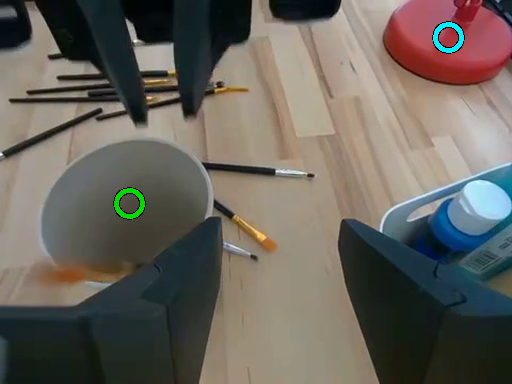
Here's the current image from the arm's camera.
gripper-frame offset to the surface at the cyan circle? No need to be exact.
218mm right; 85mm up; 346mm forward.
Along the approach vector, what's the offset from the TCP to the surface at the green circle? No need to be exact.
Roughly 106mm.
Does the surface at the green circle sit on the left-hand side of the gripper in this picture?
Yes.
